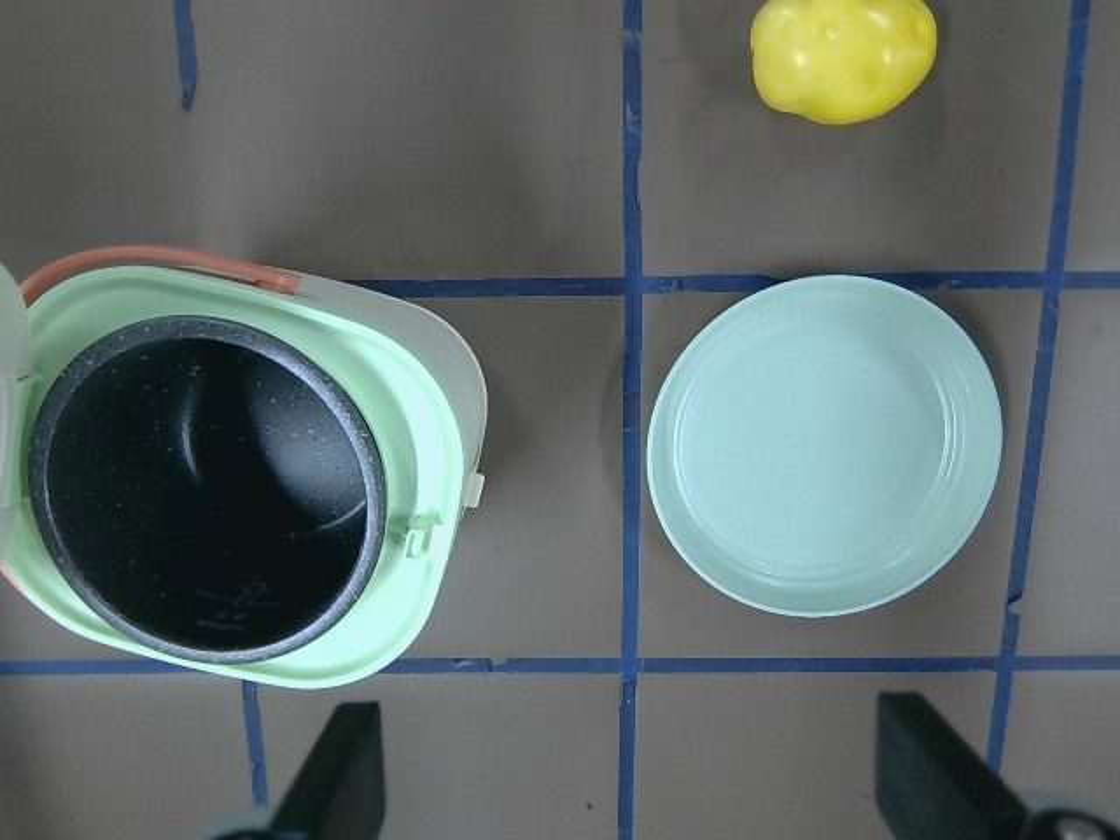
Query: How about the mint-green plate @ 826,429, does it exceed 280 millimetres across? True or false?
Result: false
